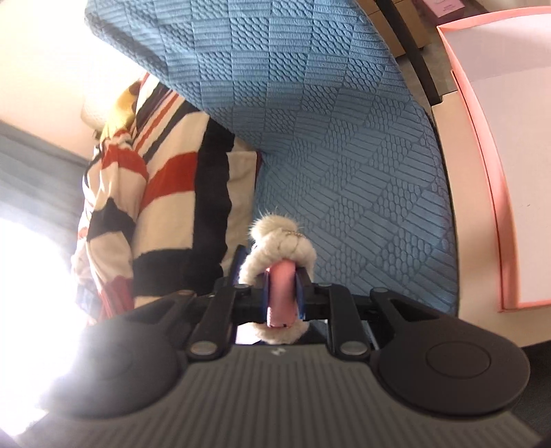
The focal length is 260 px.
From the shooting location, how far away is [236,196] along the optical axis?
51.8 cm

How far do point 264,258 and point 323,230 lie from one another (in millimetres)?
301

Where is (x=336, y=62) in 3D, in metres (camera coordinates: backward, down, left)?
(-0.334, -0.243, -0.087)

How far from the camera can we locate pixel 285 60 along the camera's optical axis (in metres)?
0.347

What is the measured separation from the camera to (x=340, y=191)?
1.348 ft

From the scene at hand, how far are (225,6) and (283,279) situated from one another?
376 millimetres

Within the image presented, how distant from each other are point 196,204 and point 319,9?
39.1 cm

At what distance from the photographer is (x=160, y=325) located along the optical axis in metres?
0.066

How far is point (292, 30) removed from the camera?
11.52 inches

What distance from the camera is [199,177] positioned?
47.8 cm

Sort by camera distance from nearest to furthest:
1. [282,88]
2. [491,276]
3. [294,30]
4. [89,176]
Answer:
[491,276]
[294,30]
[282,88]
[89,176]

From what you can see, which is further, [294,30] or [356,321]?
[294,30]

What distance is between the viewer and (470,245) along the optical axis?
24.5 cm

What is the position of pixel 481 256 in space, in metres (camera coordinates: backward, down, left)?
(-0.230, 0.043, -0.240)

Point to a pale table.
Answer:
(461, 214)

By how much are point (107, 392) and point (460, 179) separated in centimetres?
37.9

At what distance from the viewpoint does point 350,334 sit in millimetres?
63

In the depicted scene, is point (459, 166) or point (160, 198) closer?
point (459, 166)
